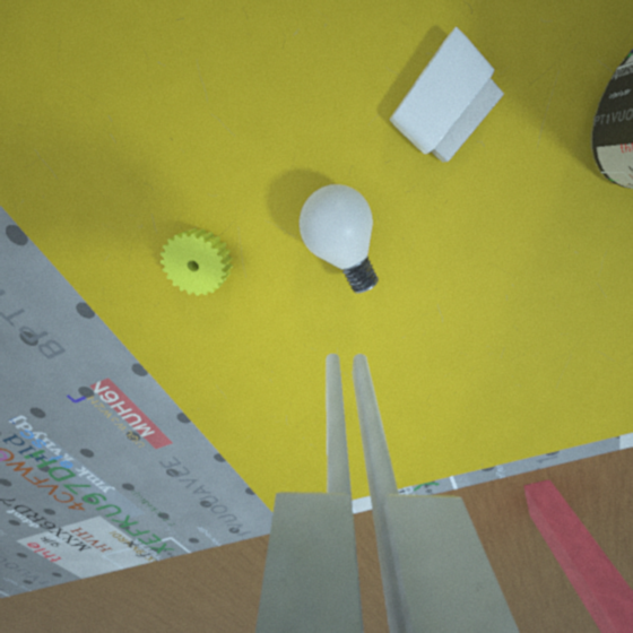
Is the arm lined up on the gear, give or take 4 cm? no
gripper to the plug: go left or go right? right
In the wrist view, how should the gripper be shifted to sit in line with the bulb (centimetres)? left 0.1, up 4.4
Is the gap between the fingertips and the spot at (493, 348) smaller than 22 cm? yes
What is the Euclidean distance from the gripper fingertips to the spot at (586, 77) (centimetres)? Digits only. 17.9
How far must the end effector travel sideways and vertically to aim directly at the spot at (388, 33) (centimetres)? right 1.9, up 12.7
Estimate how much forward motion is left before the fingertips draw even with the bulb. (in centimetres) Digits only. 4.2
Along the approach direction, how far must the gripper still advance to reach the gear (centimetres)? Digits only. 6.4
